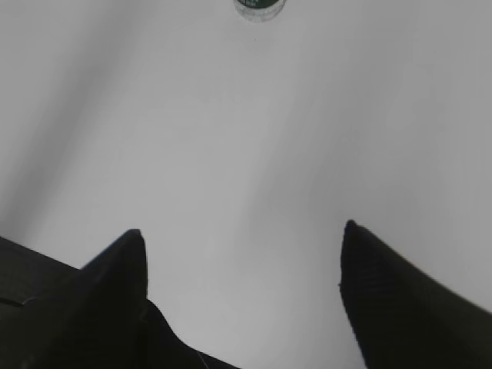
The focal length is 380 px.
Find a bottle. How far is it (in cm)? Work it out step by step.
Position in the image: (254, 11)
Opposite edges: (237, 11), (280, 11)
Size in pixels = 280 - 237 = 43 px
True size ~ 5.0 cm
Depth = focal length * true size / size in pixels = 380 * 5.0 / 43 = 44.2 cm
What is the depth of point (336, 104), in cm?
41.6
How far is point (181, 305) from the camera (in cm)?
36.5
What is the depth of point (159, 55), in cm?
43.3
